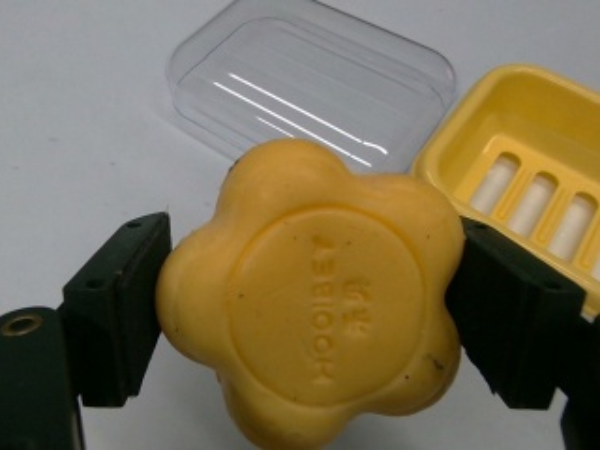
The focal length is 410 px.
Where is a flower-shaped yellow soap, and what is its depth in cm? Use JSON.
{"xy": [302, 284], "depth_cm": 7.0}
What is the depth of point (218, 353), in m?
0.071
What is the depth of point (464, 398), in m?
0.146
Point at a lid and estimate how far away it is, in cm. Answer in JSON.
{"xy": [287, 70], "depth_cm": 22.6}
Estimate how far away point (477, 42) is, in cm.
23.6
